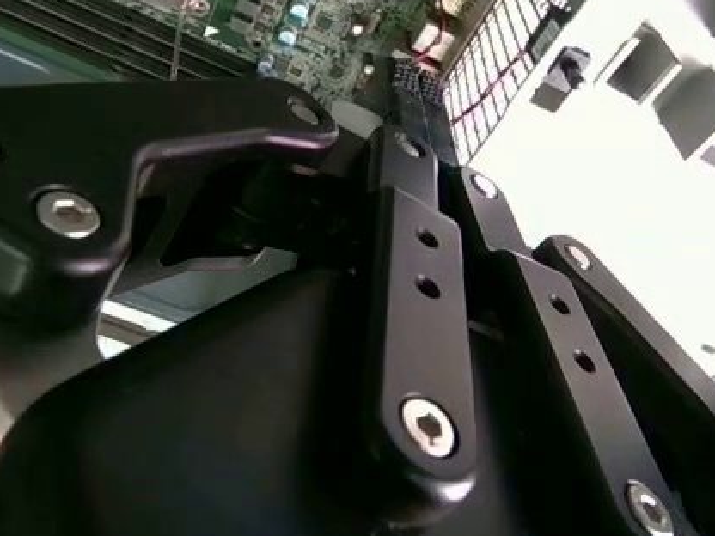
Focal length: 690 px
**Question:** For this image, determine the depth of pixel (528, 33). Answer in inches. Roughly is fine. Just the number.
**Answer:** 9

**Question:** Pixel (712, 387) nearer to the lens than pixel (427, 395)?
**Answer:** nope

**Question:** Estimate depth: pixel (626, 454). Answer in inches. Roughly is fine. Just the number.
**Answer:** 3

